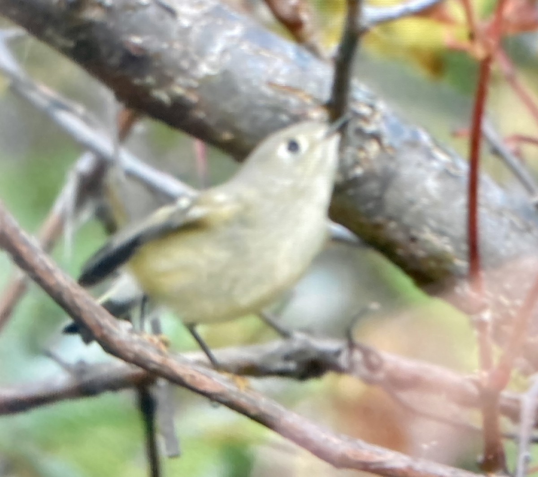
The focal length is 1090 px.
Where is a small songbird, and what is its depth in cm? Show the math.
Position in the image: (233, 232)
Opposite edges: (80, 284), (336, 166)
Span in pixels = sqrt((336 - 80)**2 + (284 - 166)**2) = 282 px
Actual span ~ 7.9 cm
Depth = focal length * actual span / span in pixels = 1090 * 7.9 / 282 = 30.5 cm
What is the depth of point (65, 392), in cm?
32.9
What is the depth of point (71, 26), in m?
0.325
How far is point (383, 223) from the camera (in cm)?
36.0
